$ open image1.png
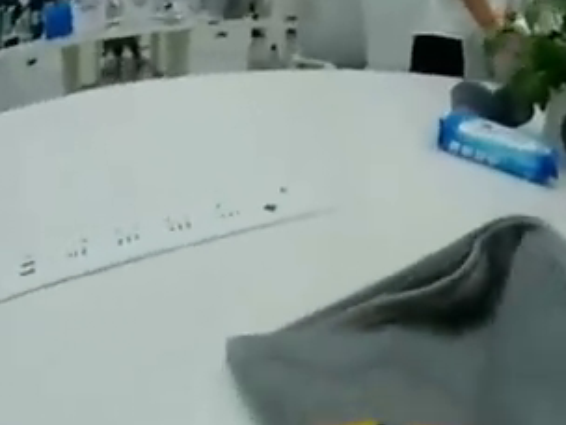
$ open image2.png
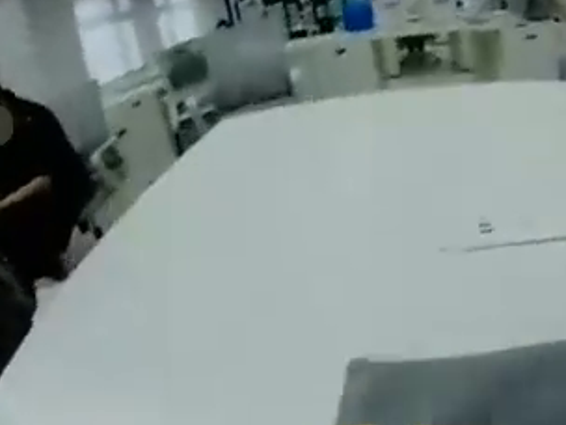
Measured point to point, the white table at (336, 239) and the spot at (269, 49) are 192.6 centimetres apart.
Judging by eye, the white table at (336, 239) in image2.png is 35.7 centimetres from the camera.
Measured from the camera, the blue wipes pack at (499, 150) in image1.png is 43.8 centimetres away.
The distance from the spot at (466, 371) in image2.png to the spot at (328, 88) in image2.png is 231.9 centimetres.
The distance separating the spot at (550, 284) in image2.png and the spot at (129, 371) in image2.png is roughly 32.7 centimetres.
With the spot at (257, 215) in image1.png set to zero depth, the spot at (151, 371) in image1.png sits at -13.3 centimetres.
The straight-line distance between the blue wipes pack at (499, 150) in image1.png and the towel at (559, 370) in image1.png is 37.4 centimetres.
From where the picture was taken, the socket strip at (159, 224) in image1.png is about 29.9 centimetres away.
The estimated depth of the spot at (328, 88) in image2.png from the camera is 234.7 centimetres.
